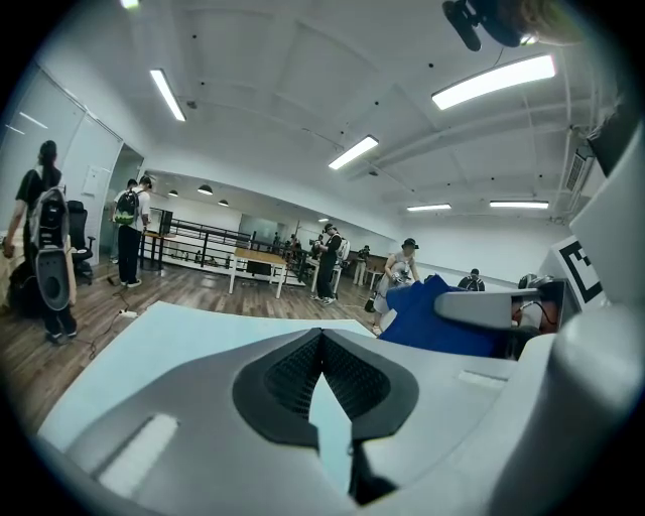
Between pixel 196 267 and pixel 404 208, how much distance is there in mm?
6461

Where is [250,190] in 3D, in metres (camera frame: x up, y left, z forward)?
(1.519, 1.683, 3.292)

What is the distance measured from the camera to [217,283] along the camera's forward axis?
8.735 ft

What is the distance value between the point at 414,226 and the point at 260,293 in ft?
17.43

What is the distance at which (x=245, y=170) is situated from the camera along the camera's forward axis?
3.14m

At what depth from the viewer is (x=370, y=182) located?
4.16 metres

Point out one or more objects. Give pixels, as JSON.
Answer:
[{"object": "worktop", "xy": [171, 333]}]

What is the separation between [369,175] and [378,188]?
2.354 ft

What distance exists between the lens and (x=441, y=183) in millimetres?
2933

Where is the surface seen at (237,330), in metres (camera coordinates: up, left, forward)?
(-0.335, 0.367, 0.579)

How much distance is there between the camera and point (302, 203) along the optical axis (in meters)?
3.90

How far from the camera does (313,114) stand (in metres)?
2.29

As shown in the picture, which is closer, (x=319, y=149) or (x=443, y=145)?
(x=443, y=145)

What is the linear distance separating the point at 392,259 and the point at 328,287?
164.8 cm

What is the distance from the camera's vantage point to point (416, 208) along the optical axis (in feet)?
11.97

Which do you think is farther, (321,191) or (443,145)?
(321,191)

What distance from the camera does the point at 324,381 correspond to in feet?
1.40

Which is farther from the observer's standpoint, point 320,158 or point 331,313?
point 320,158
